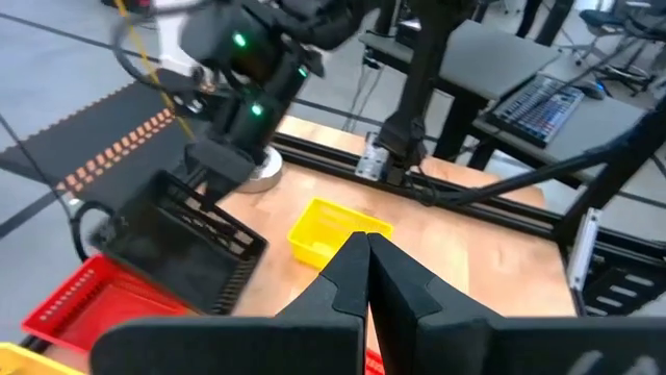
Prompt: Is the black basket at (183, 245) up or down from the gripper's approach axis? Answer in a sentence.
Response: For pointing at the black basket at (183, 245), the required vertical shift in the tool frame is down.

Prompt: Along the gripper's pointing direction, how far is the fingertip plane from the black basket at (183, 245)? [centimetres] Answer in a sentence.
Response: The gripper's remaining advance to be level with the black basket at (183, 245) is 26.5 cm.

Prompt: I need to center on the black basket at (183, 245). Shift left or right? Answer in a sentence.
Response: Horizontally, the black basket at (183, 245) is offset from the gripper to the left.

